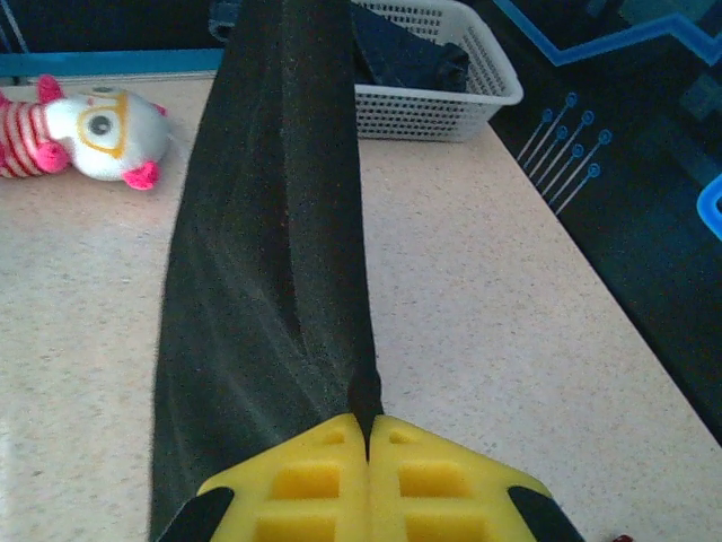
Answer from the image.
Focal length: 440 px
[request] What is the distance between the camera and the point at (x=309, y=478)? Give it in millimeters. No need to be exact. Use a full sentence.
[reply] The picture puts the point at (x=309, y=478) at a depth of 71 millimetres.
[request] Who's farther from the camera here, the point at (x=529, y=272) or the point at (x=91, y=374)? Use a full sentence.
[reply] Between the point at (x=529, y=272) and the point at (x=91, y=374), the greater distance from the camera belongs to the point at (x=529, y=272).
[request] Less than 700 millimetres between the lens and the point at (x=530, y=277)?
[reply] yes
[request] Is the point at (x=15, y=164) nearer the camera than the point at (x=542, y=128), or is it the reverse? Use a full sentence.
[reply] The point at (x=15, y=164) and the point at (x=542, y=128) differ in depth, and the closer of them is the point at (x=15, y=164).
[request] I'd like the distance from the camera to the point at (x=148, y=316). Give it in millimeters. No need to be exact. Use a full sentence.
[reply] The point at (x=148, y=316) has a depth from the camera of 434 millimetres.
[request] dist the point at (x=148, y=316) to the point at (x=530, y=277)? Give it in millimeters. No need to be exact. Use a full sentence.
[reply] Measured point to point, the point at (x=148, y=316) and the point at (x=530, y=277) are 444 millimetres apart.
